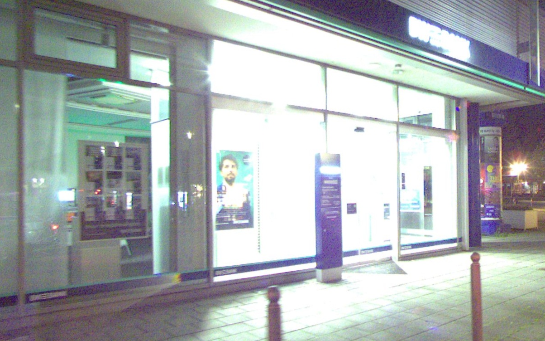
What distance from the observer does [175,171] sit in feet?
21.8

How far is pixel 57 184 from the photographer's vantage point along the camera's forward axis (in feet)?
18.5

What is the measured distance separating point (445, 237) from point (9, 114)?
8.32 meters

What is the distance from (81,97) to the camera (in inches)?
368

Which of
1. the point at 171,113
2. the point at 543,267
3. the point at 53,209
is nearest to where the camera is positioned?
the point at 53,209

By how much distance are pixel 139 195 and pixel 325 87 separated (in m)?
3.44

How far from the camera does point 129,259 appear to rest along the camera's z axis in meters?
9.64

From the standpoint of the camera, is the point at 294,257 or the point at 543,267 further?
the point at 294,257

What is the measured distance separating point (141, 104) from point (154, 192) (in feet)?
14.5

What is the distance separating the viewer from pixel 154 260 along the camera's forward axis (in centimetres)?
724

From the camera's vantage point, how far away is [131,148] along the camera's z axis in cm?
610

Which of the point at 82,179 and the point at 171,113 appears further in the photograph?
the point at 171,113

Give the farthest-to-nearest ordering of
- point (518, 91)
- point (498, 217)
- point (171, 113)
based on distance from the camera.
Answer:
point (498, 217) → point (518, 91) → point (171, 113)

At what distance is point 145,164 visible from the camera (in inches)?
246

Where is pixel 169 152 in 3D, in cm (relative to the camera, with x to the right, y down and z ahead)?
(-147, -25, 670)

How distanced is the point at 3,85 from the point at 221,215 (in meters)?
3.10

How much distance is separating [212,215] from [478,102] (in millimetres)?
7760

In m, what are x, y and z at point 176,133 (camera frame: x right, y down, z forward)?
(-1.38, -0.52, 6.71)

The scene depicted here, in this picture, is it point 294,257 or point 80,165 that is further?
point 294,257

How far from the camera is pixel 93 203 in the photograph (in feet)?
19.0

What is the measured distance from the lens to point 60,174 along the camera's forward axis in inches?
224

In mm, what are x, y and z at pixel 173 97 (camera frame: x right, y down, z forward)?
(-1423, -1009, 6720)

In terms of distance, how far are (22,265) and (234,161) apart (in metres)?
3.02
